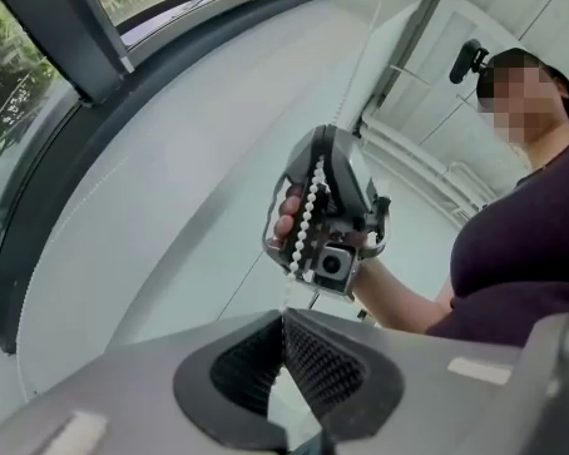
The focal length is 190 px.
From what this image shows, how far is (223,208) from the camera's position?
0.279m

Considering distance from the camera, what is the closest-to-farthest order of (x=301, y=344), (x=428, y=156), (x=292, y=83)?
(x=301, y=344), (x=292, y=83), (x=428, y=156)

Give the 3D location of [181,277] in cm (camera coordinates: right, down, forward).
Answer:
(-17.3, 8.5, 29.0)

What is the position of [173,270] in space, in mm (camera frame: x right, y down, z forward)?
(-160, 63, 250)

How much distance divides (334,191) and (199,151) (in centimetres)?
19.0

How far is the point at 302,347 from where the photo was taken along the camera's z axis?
0.088 m

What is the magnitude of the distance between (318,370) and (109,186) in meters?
0.338

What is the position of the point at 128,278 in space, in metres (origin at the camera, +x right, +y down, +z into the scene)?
(-0.198, 0.068, 0.198)

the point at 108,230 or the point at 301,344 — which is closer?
the point at 301,344

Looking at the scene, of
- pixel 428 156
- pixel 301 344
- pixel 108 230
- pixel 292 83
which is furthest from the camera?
pixel 428 156

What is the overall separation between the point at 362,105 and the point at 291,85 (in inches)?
62.73

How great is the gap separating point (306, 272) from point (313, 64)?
0.345 metres

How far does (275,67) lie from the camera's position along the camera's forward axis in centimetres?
26.5

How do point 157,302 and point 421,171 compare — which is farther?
point 421,171

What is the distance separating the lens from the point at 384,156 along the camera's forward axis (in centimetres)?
190.6

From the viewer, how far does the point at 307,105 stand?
0.298m

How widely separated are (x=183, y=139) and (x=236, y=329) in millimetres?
258

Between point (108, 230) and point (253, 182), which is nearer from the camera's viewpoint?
point (108, 230)

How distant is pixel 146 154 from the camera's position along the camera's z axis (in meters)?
0.229

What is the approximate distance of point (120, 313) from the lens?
0.620 ft

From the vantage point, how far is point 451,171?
143.8 centimetres

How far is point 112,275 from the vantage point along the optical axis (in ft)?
0.648

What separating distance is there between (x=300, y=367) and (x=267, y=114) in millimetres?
283
